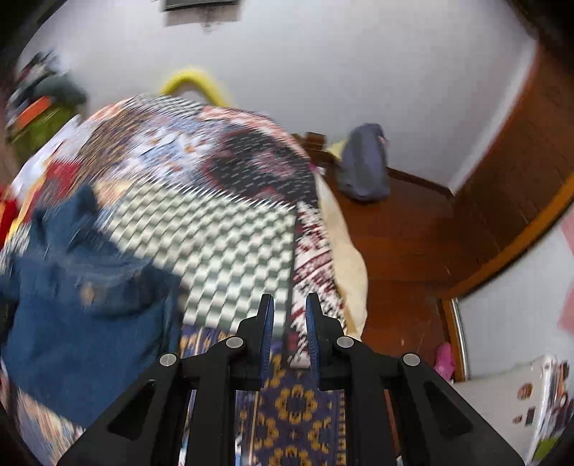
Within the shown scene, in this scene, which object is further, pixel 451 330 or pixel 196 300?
pixel 451 330

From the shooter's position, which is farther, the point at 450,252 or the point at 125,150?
the point at 450,252

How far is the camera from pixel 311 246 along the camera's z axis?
0.306 m

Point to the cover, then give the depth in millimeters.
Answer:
(233, 233), 289 millimeters

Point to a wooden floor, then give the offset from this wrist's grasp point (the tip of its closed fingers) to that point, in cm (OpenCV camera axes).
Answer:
[413,251], offset (70.4, 1.4, 98.9)

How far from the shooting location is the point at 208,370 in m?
0.061

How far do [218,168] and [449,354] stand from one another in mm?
1153

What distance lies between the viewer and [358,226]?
3.730 ft

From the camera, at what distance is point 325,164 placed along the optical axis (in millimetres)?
1373

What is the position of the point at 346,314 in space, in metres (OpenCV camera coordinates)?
(0.069, 0.087, 0.251)

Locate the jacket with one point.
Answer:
[83,298]

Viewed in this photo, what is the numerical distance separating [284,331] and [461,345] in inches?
39.65

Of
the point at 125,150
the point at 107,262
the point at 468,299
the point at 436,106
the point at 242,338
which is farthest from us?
the point at 436,106

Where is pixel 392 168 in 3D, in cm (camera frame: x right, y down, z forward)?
(78.8, -56.9, 148.6)

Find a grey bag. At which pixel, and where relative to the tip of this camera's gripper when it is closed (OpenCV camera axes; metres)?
(364, 165), offset (0.427, -0.477, 1.022)

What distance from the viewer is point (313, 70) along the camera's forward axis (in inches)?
36.53

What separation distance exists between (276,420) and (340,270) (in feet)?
0.687

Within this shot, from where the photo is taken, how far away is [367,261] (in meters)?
1.016

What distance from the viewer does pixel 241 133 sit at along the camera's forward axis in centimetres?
45.4

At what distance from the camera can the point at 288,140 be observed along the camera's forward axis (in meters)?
0.526

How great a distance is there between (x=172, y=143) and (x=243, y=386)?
1.596 feet
